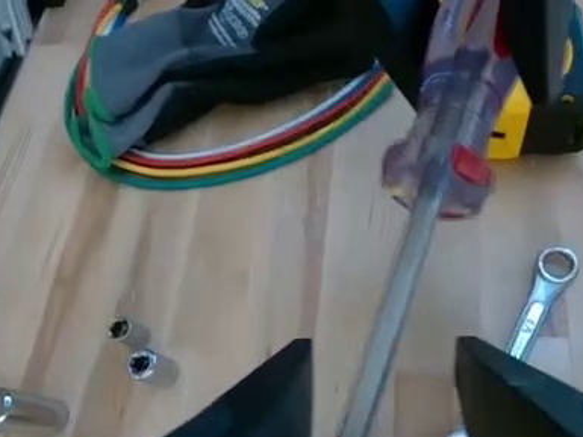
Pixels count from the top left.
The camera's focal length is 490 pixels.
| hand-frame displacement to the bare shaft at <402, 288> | right 0.1 inches, up 0.7 inches and back 0.2 inches |
